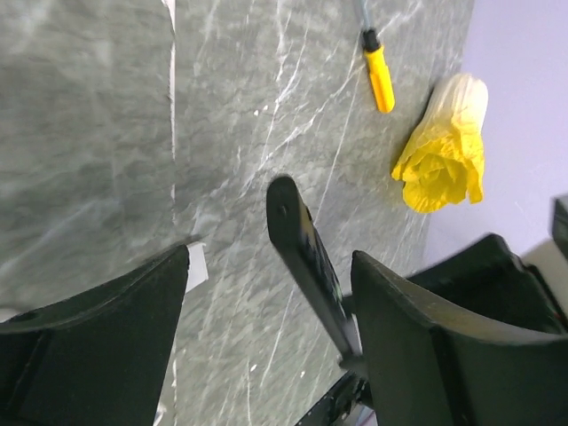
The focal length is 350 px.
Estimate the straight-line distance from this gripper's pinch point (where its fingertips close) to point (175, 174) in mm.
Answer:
93

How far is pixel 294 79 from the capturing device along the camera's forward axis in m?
0.27

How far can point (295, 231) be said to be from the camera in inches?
4.72

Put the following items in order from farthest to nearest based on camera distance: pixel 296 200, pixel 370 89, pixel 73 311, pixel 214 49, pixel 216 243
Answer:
pixel 370 89
pixel 216 243
pixel 214 49
pixel 296 200
pixel 73 311

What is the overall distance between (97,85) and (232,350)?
0.725 ft

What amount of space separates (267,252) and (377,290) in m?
0.20

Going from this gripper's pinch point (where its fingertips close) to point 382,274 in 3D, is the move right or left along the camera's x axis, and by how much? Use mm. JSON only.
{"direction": "right", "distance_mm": 38}

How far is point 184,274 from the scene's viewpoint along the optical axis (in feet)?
0.48

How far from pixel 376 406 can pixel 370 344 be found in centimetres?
1.9

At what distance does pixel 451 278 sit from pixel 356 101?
20.4cm

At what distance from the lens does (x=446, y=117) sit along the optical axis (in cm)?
47.2

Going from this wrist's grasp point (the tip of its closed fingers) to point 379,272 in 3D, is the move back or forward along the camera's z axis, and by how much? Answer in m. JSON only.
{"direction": "back", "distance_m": 0.036}

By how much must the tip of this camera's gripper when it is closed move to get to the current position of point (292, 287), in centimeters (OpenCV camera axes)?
(1.5, 5.4, 19.4)

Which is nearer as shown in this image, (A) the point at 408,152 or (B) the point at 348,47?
(B) the point at 348,47

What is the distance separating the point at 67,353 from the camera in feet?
0.22

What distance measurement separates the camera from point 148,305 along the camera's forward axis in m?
0.11

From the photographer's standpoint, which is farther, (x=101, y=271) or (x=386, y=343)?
(x=101, y=271)

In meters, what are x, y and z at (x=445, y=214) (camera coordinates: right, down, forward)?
(0.336, -0.002, 0.717)

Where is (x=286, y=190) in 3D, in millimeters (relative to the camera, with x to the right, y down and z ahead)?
(1, -9, 120)

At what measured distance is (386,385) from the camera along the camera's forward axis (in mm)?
99

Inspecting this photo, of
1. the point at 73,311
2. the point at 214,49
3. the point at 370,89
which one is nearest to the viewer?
the point at 73,311

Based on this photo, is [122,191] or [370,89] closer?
[122,191]

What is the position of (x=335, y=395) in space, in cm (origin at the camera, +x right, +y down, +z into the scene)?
(7.5, 25.9, 49.6)

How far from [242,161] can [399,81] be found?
0.28 m

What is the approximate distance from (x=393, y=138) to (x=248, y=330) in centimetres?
30.6

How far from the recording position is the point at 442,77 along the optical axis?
0.55 meters

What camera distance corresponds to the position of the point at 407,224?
0.59m
